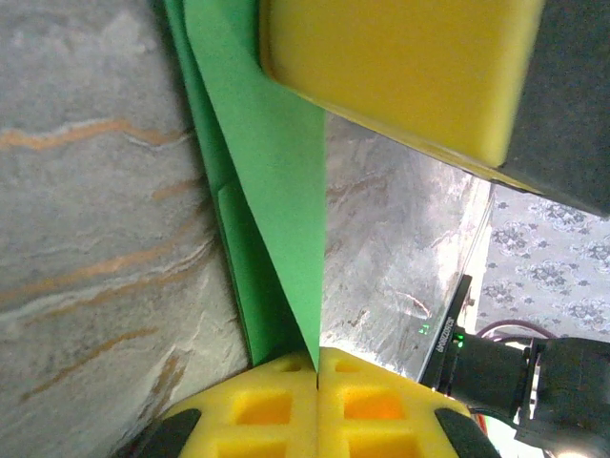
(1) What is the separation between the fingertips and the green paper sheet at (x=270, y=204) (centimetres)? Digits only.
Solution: 5
